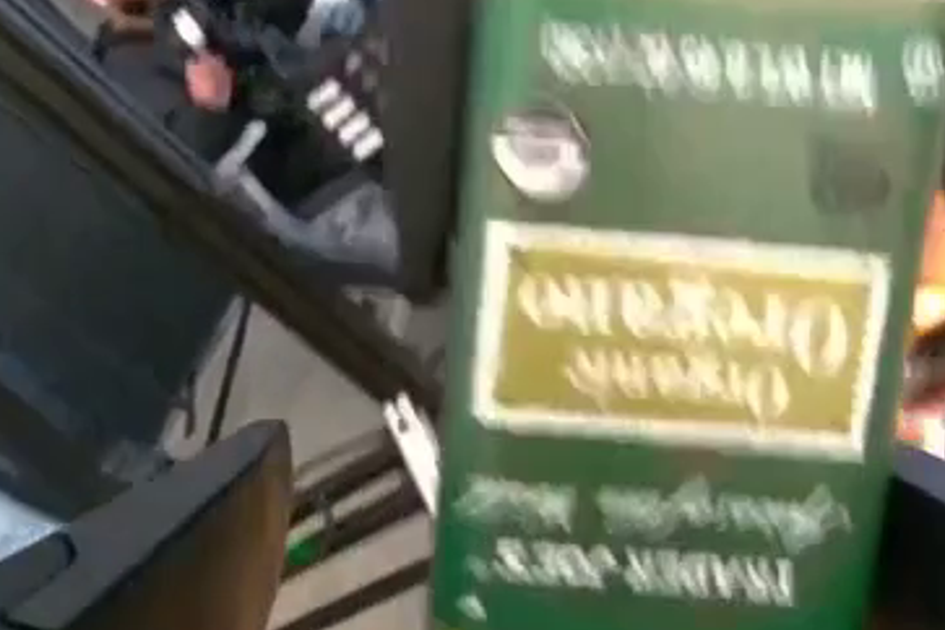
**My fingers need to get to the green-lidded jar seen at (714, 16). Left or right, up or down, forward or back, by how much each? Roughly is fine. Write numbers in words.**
One centimetre to the right; five centimetres up; two centimetres back.

